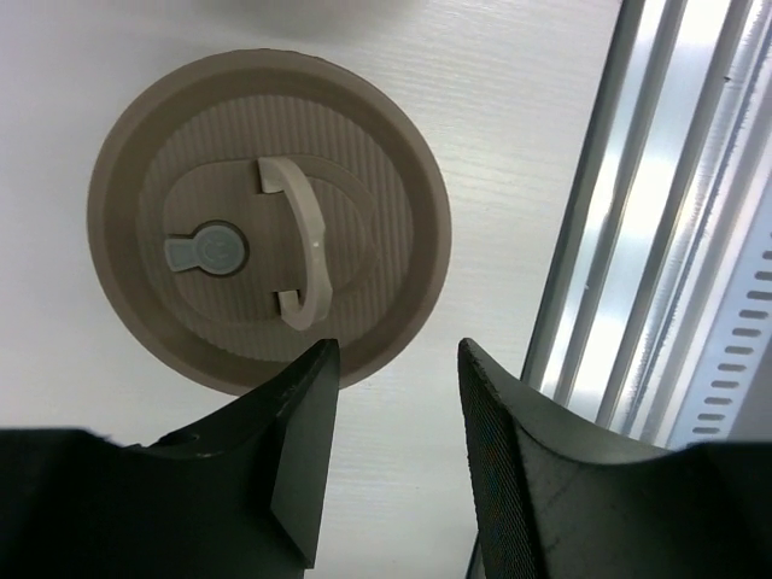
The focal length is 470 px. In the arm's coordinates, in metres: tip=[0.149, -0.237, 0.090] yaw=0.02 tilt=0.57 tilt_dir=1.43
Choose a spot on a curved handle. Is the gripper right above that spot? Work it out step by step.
Curved handle: at (280, 174)
Spot straight below the gripper: (390, 327)
Error right in the picture: about -0.034 m
Error up in the picture: about 0.055 m
Picture right, in the arm's axes = (cos(yaw), sin(yaw)) = (cos(0.02), sin(0.02)) = (1.000, 0.020)
Picture up, in the arm's axes = (-sin(yaw), cos(yaw)) = (-0.020, 1.000)
Move = error right * picture right + error up * picture up = -0.034 * (1.000, 0.020) + 0.055 * (-0.020, 1.000) = (-0.035, 0.054) m
Target = tip + move = (0.149, -0.237) + (-0.035, 0.054) = (0.114, -0.183) m
Distance to move = sqrt((-0.035)^2 + 0.054^2) = 0.064 m
Lined up (within 0.02 m)? 0.064 >= 0.02, so no
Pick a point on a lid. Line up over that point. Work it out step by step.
Lid: at (269, 211)
Spot straight below the gripper: (390, 327)
Error right in the picture: about -0.038 m
Error up in the picture: about 0.043 m
Picture right, in the arm's axes = (cos(yaw), sin(yaw)) = (cos(0.02), sin(0.02)) = (1.000, 0.020)
Picture up, in the arm's axes = (-sin(yaw), cos(yaw)) = (-0.020, 1.000)
Move = error right * picture right + error up * picture up = -0.038 * (1.000, 0.020) + 0.043 * (-0.020, 1.000) = (-0.039, 0.042) m
Target = tip + move = (0.149, -0.237) + (-0.039, 0.042) = (0.110, -0.195) m
Distance to move = sqrt((-0.039)^2 + 0.042^2) = 0.057 m
Lined up before the move (within 0.02 m)? 0.057 >= 0.02, so no
